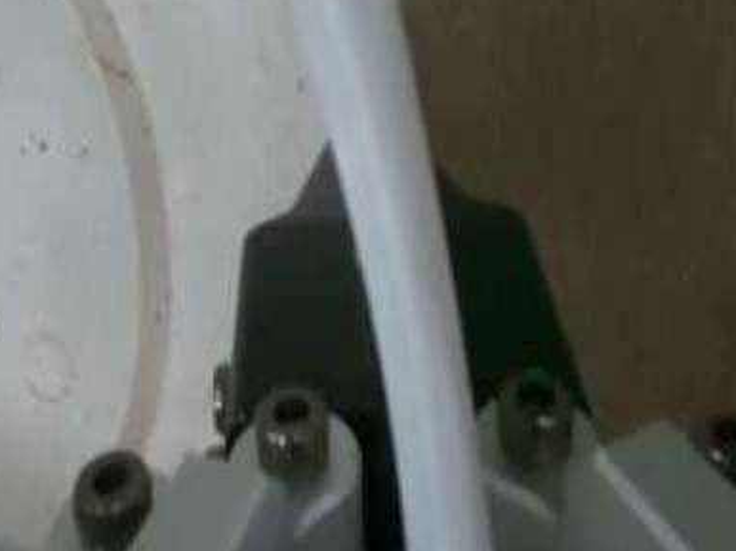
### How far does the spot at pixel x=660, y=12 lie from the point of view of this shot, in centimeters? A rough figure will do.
72 centimeters

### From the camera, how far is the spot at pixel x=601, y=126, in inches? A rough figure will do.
30 inches

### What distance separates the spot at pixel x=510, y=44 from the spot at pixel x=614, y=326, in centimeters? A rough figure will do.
20 centimeters

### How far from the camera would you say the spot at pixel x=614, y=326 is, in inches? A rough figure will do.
32 inches

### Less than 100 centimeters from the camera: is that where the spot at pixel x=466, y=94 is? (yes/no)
yes

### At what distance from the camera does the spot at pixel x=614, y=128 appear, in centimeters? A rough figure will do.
76 centimeters

